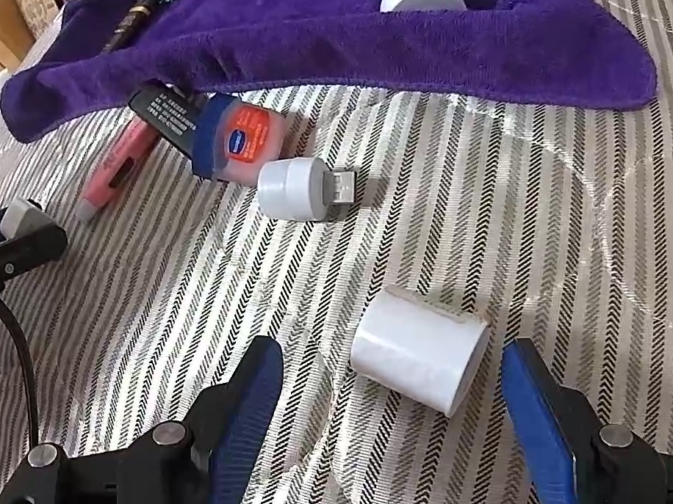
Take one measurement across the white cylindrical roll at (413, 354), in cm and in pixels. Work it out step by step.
True size ≈ 2.5 cm
Opposite edges: (397, 391), (437, 305)
Size in the image = √((437 − 397)² + (391 − 305)²) = 95 px
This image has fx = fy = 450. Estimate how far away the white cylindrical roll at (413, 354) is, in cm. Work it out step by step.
Distance = focal length × true size ÷ size in the image = 450 × 2.5 ÷ 95 = 11.8 cm
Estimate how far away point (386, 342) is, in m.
0.115
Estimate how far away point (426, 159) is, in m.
0.169
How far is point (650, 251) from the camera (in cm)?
13.4
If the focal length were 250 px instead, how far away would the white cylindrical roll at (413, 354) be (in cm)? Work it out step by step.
Distance = focal length × true size ÷ size in the image = 250 × 2.5 ÷ 95 = 6.6 cm
